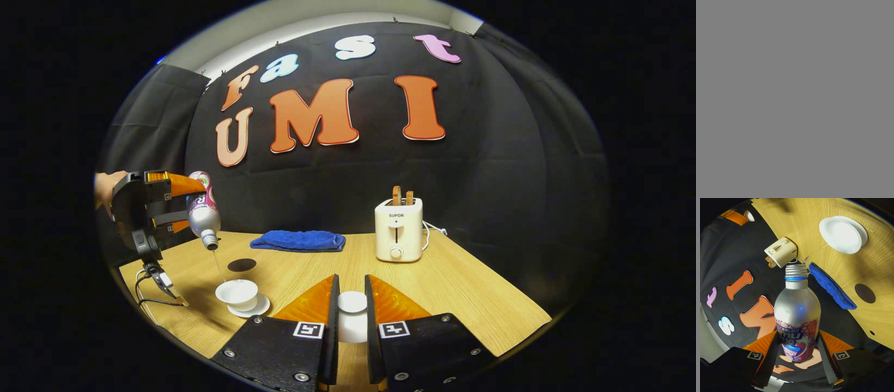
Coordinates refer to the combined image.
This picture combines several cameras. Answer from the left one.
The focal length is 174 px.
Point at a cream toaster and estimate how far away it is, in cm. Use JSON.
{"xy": [398, 229], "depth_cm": 39.9}
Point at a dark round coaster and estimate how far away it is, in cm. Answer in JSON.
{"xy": [242, 265], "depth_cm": 44.1}
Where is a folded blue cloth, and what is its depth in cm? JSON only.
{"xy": [298, 241], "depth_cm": 61.8}
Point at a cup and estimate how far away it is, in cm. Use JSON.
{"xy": [239, 295], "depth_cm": 20.6}
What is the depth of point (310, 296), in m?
0.110
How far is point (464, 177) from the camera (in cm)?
53.7
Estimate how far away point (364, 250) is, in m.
0.538
